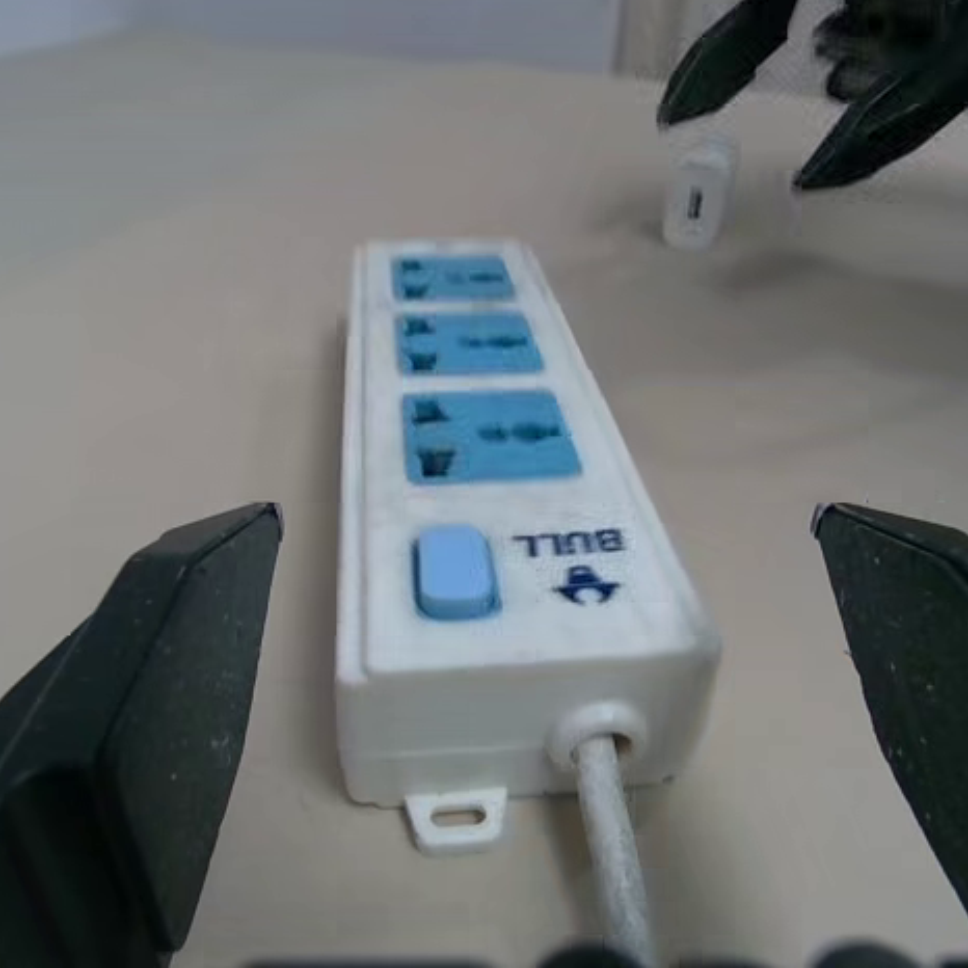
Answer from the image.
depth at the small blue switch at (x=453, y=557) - 13 centimeters
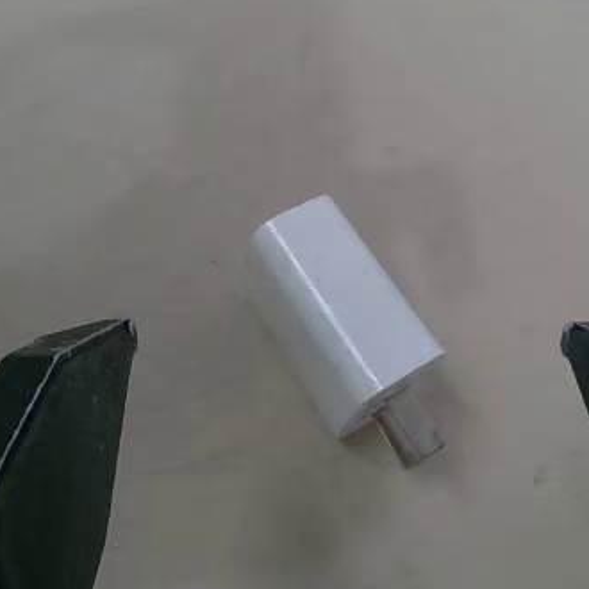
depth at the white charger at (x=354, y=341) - 15 centimeters
